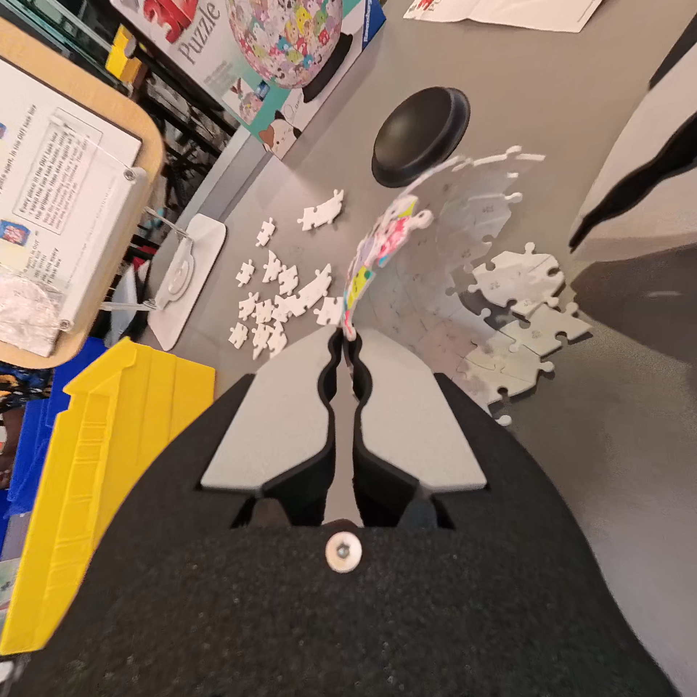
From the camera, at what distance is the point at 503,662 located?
0.04 meters

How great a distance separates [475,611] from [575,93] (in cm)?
27.7

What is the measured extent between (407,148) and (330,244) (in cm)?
10.5

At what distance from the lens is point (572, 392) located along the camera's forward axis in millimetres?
152

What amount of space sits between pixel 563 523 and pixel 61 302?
47.9cm

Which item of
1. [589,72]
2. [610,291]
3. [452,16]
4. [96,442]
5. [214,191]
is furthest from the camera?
[214,191]

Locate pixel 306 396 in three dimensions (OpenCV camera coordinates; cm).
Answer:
(-1.2, 1.4, 8.6)

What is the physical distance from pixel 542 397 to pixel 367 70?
0.39 m

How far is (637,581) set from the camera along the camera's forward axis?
0.12 meters

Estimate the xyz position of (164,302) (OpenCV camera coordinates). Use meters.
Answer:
(-0.325, -0.081, 0.517)

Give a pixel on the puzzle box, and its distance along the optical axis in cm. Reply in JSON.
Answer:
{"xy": [271, 56], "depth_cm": 31.8}

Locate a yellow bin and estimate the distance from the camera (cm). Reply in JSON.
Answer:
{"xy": [105, 471], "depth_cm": 24.7}

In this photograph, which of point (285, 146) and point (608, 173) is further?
point (285, 146)

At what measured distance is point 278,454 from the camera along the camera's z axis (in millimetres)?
69

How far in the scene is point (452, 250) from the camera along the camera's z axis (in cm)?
17.1

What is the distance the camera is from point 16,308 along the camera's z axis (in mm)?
330

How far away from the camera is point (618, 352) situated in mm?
145

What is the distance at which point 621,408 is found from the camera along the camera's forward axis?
0.458 ft

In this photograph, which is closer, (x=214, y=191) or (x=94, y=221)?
(x=94, y=221)
